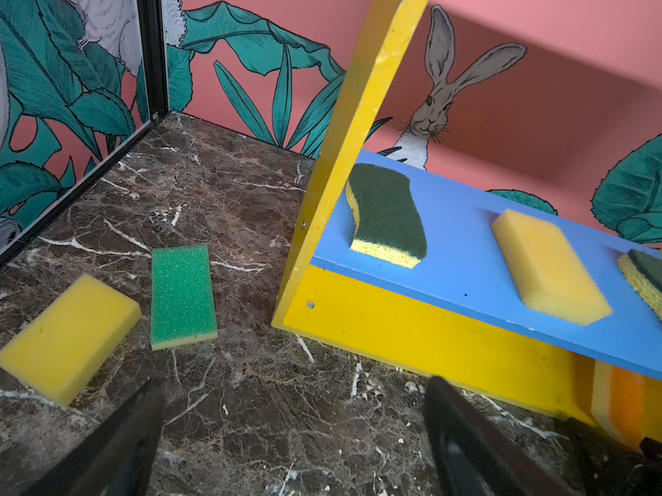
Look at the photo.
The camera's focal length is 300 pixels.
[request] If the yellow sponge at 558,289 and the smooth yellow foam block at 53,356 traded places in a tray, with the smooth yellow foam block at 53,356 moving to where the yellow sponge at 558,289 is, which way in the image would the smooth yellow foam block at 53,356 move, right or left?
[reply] right
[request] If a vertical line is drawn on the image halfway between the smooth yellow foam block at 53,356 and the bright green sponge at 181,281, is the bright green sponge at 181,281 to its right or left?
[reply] right
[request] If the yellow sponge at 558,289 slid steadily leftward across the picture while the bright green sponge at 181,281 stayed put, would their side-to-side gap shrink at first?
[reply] yes
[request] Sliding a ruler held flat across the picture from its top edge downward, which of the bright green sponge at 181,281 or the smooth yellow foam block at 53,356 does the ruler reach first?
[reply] the bright green sponge
